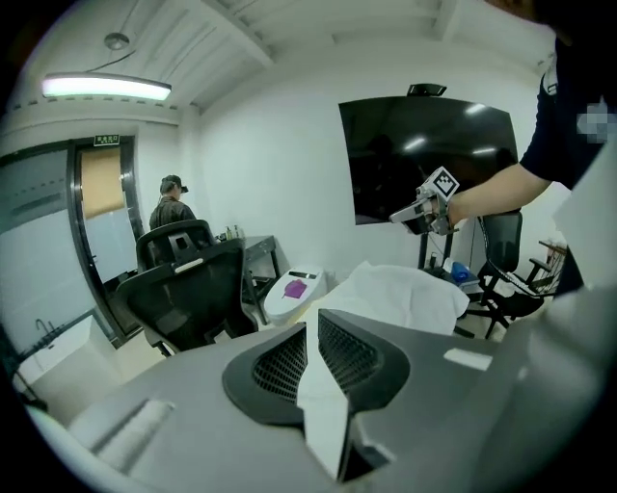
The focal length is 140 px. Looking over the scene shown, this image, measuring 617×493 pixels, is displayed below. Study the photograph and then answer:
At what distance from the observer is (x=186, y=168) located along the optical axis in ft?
4.85

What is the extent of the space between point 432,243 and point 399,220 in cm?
107.6

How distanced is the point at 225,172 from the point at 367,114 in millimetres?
1652

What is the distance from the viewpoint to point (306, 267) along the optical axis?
144.7 centimetres

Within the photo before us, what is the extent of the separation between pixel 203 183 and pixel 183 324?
1.99 m

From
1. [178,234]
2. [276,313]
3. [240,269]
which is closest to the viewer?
[178,234]

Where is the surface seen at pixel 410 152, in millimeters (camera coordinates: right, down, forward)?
(519, -479, 592)

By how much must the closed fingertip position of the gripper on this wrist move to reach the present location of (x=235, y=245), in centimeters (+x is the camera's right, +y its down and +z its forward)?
(-31.7, -5.1, 45.5)

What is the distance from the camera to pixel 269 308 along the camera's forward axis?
101.8 cm

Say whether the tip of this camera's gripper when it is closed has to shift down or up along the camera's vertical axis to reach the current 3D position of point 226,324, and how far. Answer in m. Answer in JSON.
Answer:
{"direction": "down", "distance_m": 0.301}

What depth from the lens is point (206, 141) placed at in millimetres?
1474

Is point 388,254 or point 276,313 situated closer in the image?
point 276,313

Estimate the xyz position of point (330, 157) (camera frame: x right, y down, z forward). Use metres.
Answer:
(0.173, -0.756, 1.142)

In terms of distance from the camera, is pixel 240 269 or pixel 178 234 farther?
pixel 240 269

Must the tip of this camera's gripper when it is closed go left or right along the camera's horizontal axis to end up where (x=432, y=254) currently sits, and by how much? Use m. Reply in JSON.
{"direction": "right", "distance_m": 0.778}

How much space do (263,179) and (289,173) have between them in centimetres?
30.5

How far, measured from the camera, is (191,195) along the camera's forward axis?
1577 mm

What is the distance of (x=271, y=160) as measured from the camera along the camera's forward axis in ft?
4.29

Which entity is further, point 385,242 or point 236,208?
point 236,208

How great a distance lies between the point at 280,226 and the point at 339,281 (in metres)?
0.85

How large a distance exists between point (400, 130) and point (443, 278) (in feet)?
2.92

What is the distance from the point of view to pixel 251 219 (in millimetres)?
1596

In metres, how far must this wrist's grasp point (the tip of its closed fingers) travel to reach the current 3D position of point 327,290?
1.52

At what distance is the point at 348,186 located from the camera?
1172 mm

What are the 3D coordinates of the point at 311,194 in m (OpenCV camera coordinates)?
(0.016, -0.466, 1.294)

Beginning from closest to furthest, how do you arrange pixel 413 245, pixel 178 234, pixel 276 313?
pixel 178 234
pixel 276 313
pixel 413 245

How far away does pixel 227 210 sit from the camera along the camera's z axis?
168.1 centimetres
